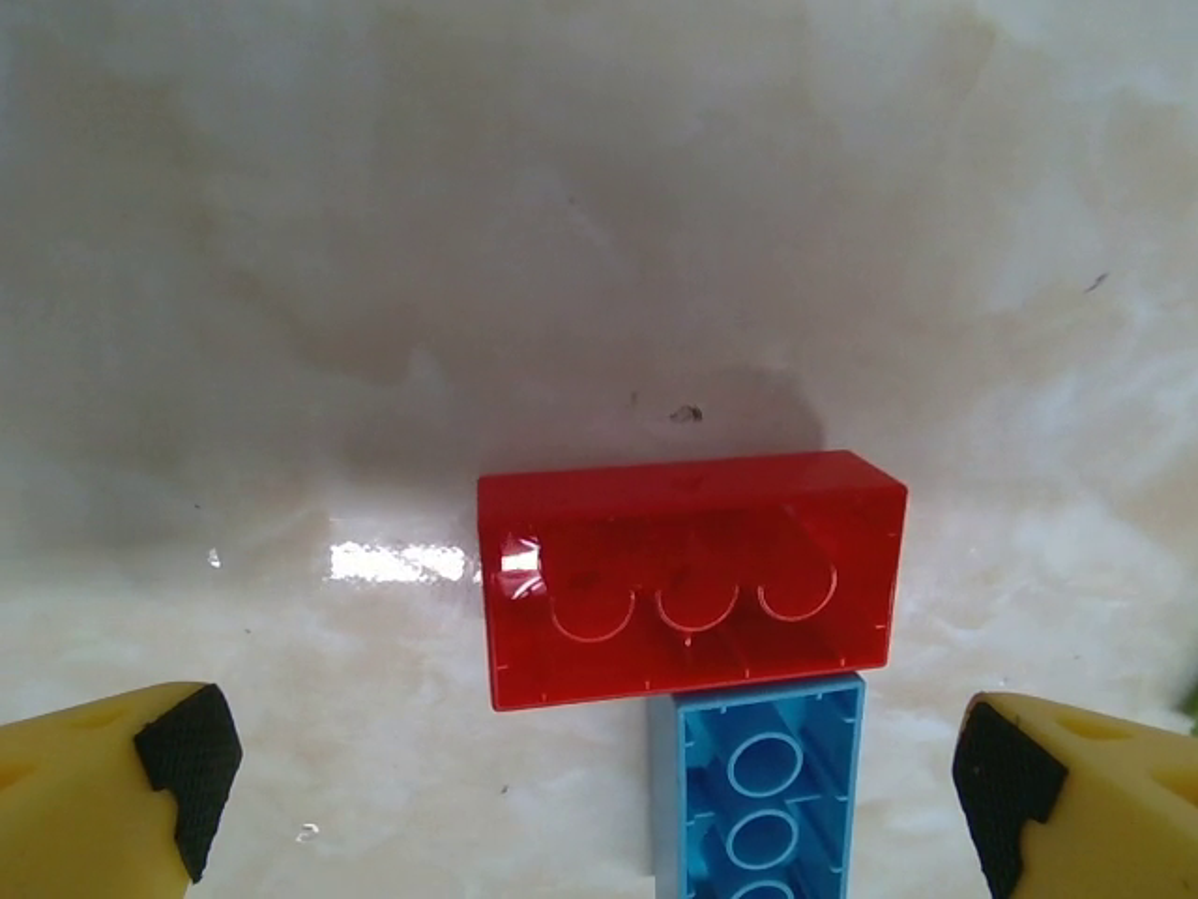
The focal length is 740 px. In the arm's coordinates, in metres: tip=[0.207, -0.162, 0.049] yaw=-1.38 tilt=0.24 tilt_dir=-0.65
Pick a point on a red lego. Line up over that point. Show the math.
Red lego: at (730, 572)
Where the gripper would land: (570, 647)
Error right in the picture ~ 0.026 m
Error up in the picture ~ 0.010 m
Picture right, in the arm's axes = (cos(yaw), sin(yaw)) = (cos(-1.38), sin(-1.38)) = (0.190, -0.982)
Picture up, in the arm's axes = (-sin(yaw), cos(yaw)) = (0.982, 0.190)
Move = error right * picture right + error up * picture up = 0.026 * (0.190, -0.982) + 0.010 * (0.982, 0.190) = (0.015, -0.024) m
Goal = tip + move = (0.207, -0.162) + (0.015, -0.024) = (0.222, -0.186) m
Length of the move = sqrt(0.015**2 + (-0.024)**2) = 0.028 m
Lined up to begin with (within 0.02 m)? 0.028 >= 0.02, so no
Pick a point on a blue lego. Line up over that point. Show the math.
Blue lego: at (755, 766)
Where the gripper would land: (570, 647)
Error right in the picture ~ 0.033 m
Error up in the picture ~ -0.028 m
Picture right, in the arm's axes = (cos(yaw), sin(yaw)) = (cos(-1.38), sin(-1.38)) = (0.190, -0.982)
Picture up, in the arm's axes = (-sin(yaw), cos(yaw)) = (0.982, 0.190)
Move = error right * picture right + error up * picture up = 0.033 * (0.190, -0.982) + (-0.028) * (0.982, 0.190) = (-0.021, -0.038) m
Goal = tip + move = (0.207, -0.162) + (-0.021, -0.038) = (0.186, -0.200) m
Length of the move = sqrt((-0.021)**2 + (-0.038)**2) = 0.043 m
Lined up to begin with (within 0.02 m)? 0.043 >= 0.02, so no
